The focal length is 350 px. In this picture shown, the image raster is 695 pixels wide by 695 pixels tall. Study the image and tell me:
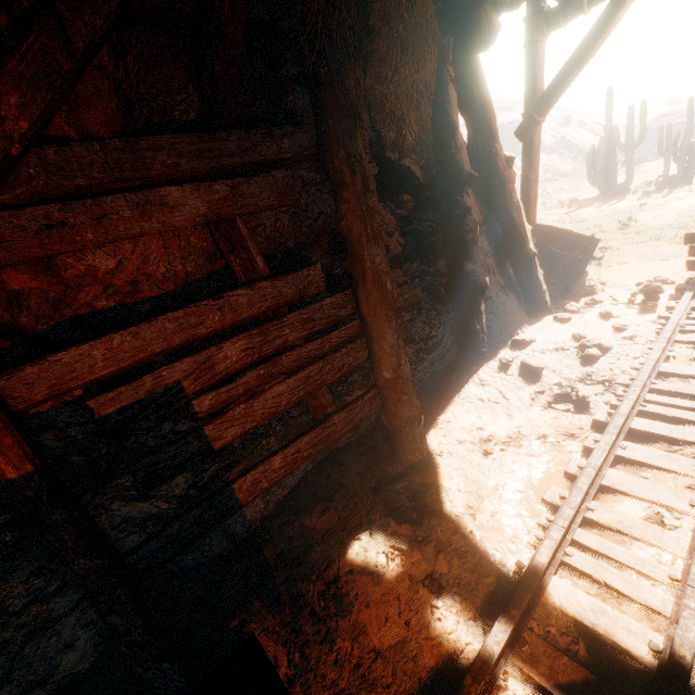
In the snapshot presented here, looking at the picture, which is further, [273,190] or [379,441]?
[379,441]

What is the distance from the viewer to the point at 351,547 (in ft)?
9.55

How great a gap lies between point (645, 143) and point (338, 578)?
5962 centimetres

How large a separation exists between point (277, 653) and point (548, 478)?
256cm

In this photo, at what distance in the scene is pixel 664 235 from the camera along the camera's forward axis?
10.1m

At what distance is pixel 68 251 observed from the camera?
1855mm

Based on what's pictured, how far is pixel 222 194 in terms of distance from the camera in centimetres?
230

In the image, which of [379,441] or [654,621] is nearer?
[654,621]

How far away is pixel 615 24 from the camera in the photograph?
4328 millimetres

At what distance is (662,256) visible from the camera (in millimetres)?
8688

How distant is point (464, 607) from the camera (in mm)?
2281

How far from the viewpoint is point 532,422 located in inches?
150

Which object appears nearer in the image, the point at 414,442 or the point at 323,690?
the point at 323,690

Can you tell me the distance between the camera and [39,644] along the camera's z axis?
100.0 inches

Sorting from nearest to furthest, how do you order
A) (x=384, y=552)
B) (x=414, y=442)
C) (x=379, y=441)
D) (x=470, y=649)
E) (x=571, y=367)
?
1. (x=470, y=649)
2. (x=384, y=552)
3. (x=414, y=442)
4. (x=379, y=441)
5. (x=571, y=367)

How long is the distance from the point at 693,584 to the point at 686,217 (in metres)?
14.2

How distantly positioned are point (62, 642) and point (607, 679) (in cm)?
368

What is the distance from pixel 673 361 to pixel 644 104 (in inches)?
900

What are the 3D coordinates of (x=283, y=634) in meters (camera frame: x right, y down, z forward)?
(-0.46, 2.07, 2.51)

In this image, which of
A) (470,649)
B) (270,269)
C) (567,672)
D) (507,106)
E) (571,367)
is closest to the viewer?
(567,672)

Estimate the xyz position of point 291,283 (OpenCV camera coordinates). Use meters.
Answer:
(-0.44, -0.49, 2.71)

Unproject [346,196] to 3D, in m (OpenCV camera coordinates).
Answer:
(0.00, -1.16, 2.67)

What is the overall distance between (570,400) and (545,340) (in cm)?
139
